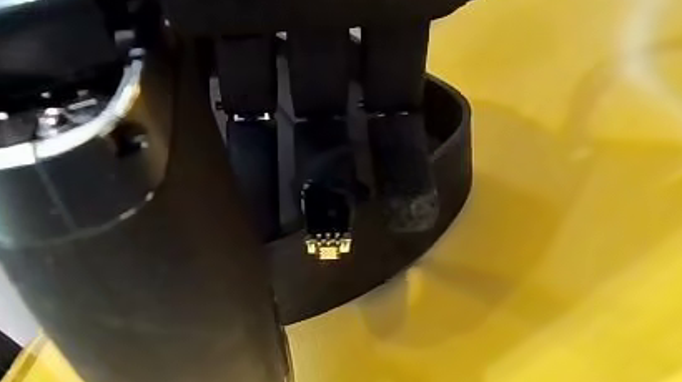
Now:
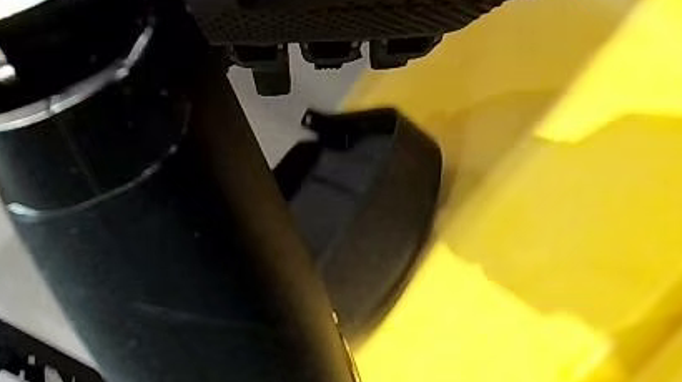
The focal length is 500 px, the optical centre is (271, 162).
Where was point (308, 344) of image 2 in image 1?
on the gripper
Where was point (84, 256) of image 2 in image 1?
on the gripper
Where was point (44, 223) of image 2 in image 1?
on the gripper
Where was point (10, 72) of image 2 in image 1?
on the gripper
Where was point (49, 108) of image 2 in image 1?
moved
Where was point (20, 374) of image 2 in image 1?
out of view
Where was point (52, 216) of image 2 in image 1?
on the gripper
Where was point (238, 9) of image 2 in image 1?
on the gripper
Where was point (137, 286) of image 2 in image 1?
on the gripper
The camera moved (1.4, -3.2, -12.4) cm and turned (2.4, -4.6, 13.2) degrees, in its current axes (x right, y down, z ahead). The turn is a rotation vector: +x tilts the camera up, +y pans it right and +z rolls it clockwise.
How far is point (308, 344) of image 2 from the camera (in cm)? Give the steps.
In image 1: it moves with the camera, so can't triangulate
Estimated depth ≈ 7.5 cm
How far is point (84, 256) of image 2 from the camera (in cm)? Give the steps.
In image 1: it moves with the camera, so can't triangulate
Estimated depth ≈ 6.4 cm
